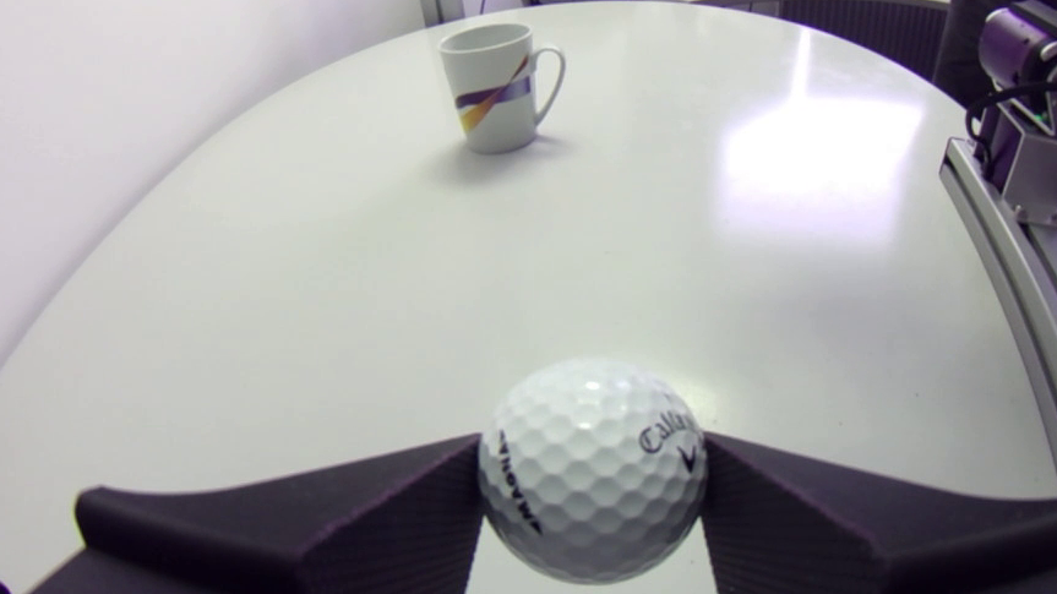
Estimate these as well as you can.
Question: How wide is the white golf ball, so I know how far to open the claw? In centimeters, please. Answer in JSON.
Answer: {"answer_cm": 4.9}

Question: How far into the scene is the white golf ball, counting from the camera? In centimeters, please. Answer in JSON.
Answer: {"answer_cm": 11.1}

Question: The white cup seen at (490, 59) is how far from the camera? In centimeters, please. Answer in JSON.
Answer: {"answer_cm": 40.4}

